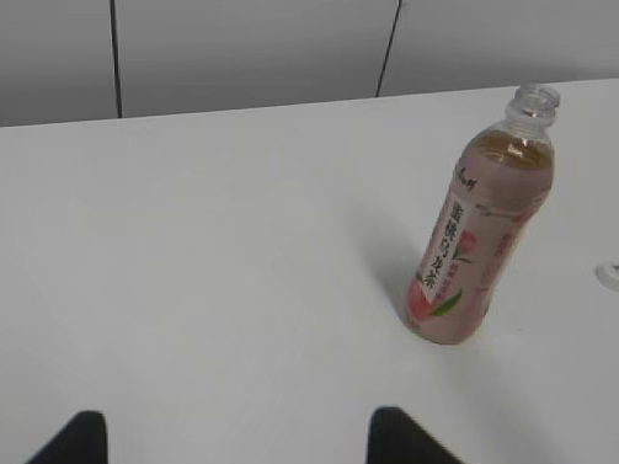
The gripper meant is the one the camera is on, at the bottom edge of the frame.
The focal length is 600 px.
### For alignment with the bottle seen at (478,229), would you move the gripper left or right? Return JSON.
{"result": "right"}

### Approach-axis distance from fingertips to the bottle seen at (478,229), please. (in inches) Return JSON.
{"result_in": 12.3}

